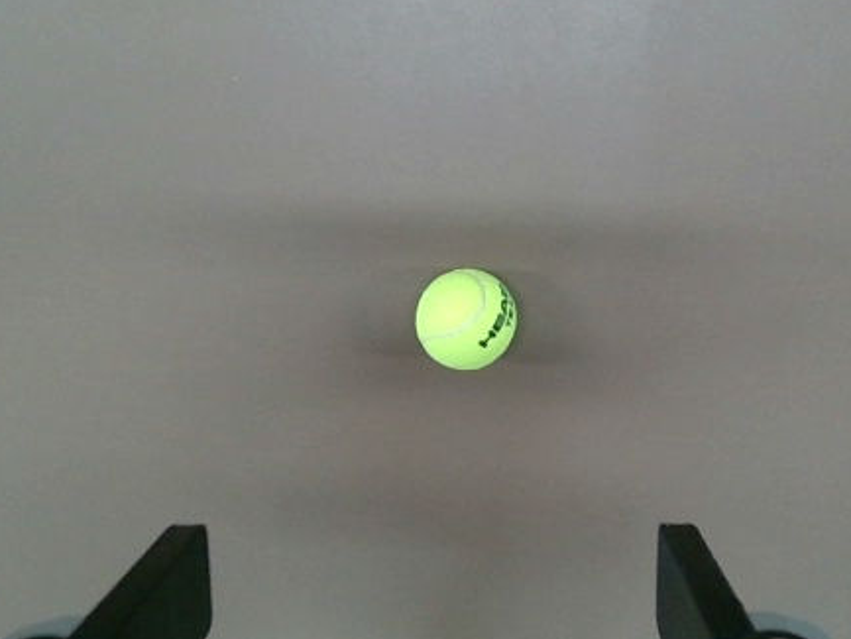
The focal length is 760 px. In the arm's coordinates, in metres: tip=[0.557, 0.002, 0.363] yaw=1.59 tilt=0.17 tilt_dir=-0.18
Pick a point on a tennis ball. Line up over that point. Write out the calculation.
Tennis ball: pixel (466, 311)
Going straight down, the gripper lands at: (486, 207)
Offset right in the picture ≈ -0.011 m
Offset up in the picture ≈ -0.051 m
Picture right, in the arm's axes = (cos(yaw), sin(yaw)) = (cos(1.59), sin(1.59)) = (-0.019, 1.000)
Picture up, in the arm's axes = (-sin(yaw), cos(yaw)) = (-1.000, -0.019)
Move = offset right · picture right + offset up · picture up = -0.011 · (-0.019, 1.000) + (-0.051) · (-1.000, -0.019) = (0.051, -0.010) m
New position = tip + move = (0.557, 0.002) + (0.051, -0.010) = (0.608, -0.008) m
Distance to move = √(0.051² + (-0.010)²) = 0.052 m
Already lined up (within 0.02 m)? 0.052 ≥ 0.02, so no
